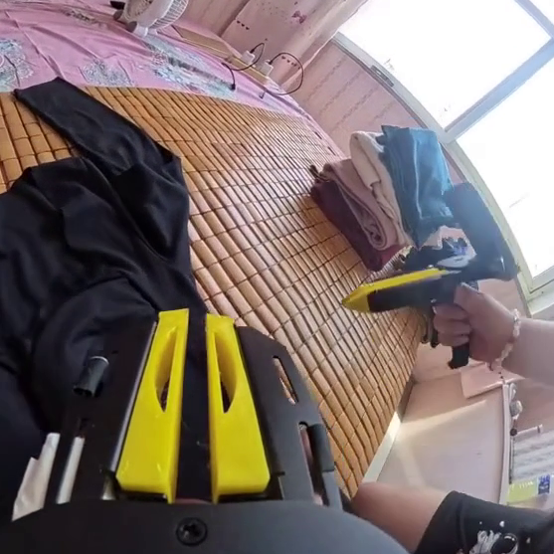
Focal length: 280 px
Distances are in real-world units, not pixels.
Query: How much distance lies between the spot at pixel [23, 428] and the spot at pixel [401, 105], point to point? No need to be exact.
Result: 267 cm
Query: Camera-to-spot at pixel [168, 77] range? No need to be exact.
Result: 83 cm
Query: nearer the camera? the spot at pixel [23, 428] or the spot at pixel [401, 105]
Result: The spot at pixel [23, 428]
